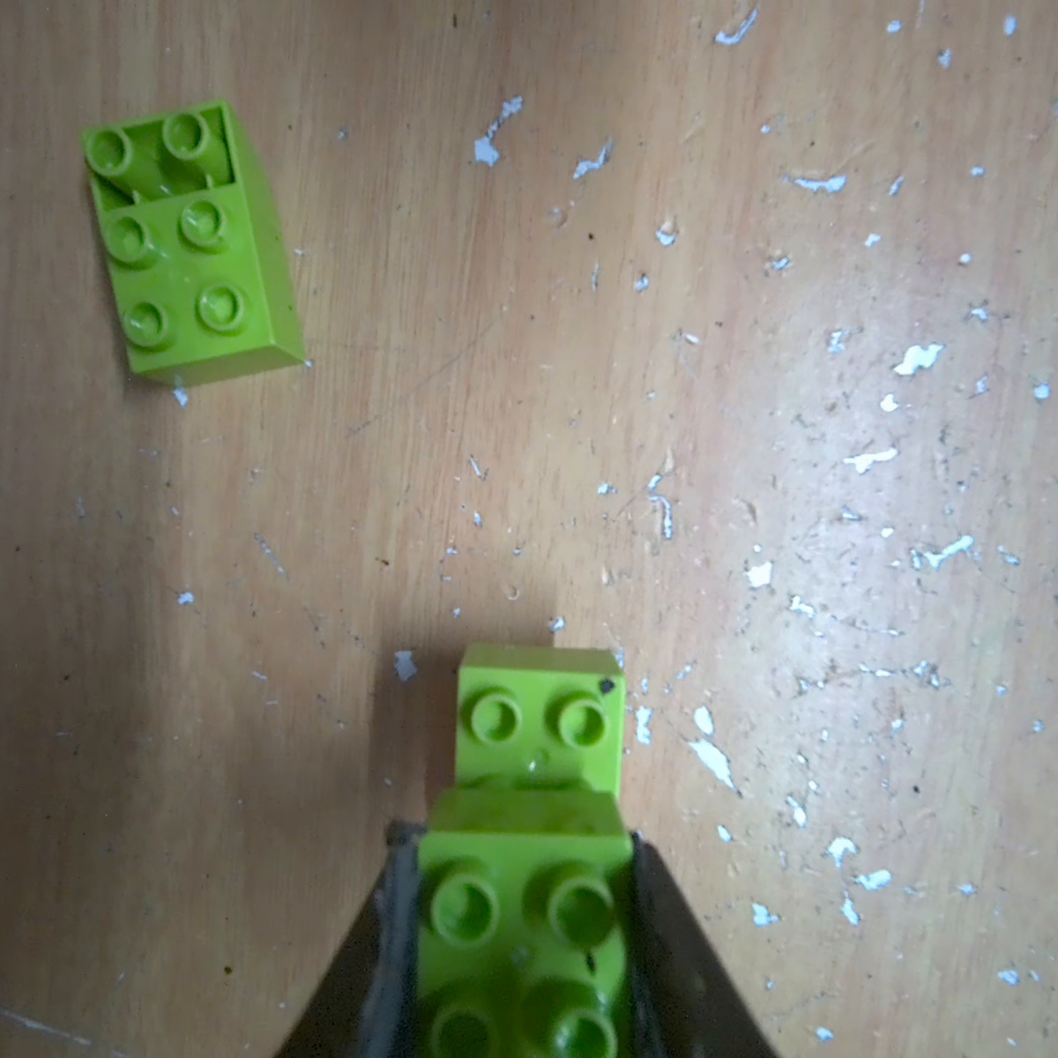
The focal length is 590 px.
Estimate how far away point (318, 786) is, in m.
0.15
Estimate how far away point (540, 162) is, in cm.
14.0
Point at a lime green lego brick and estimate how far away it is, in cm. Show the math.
Pixel: (542, 699)
Endpoints: (458, 713), (622, 723)
Span in pixels = sqrt((622 - 458)**2 + (723 - 713)**2) = 164 px
Real span ~ 2.8 cm
Depth = focal length * real span / span in pixels = 590 * 2.8 / 164 = 10.1 cm
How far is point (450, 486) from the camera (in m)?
0.14
